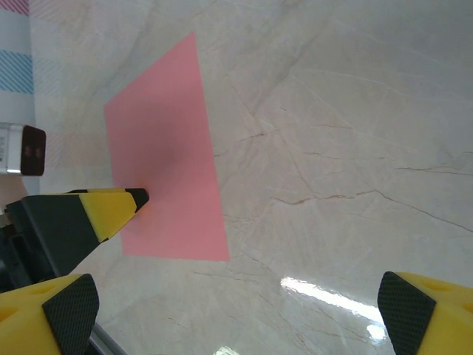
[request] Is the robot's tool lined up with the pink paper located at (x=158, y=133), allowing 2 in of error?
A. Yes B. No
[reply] B.
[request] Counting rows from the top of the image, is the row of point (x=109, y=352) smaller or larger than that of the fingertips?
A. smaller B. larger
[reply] B.
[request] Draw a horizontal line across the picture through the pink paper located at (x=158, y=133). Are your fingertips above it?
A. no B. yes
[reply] A.
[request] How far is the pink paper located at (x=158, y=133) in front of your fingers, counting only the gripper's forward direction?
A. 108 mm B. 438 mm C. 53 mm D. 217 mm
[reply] D.
